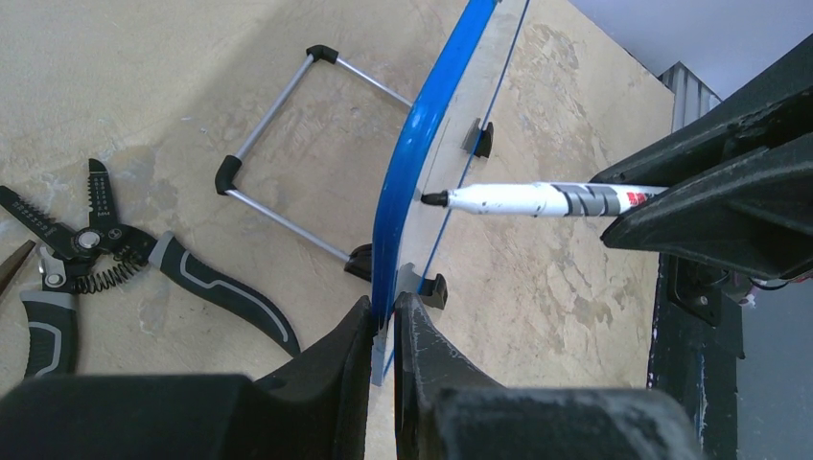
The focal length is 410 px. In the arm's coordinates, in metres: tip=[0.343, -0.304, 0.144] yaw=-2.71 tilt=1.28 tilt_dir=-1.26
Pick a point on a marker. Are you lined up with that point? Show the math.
Marker: pixel (540, 198)
Going straight down, the gripper lands at: (319, 349)
Error right in the image ≈ 0.020 m
Error up in the image ≈ 0.015 m
Image right, in the arm's axes = (cos(yaw), sin(yaw)) = (cos(-2.71), sin(-2.71)) = (-0.908, -0.418)
Image up, in the arm's axes = (-sin(yaw), cos(yaw)) = (0.418, -0.908)
Move = error right * image right + error up * image up = 0.020 * (-0.908, -0.418) + 0.015 * (0.418, -0.908) = (-0.012, -0.022) m
Target = tip + move = (0.343, -0.304) + (-0.012, -0.022) = (0.331, -0.326) m
Distance to move = sqrt((-0.012)^2 + (-0.022)^2) = 0.025 m
Lined up (within 0.02 m)? 0.025 >= 0.02, so no
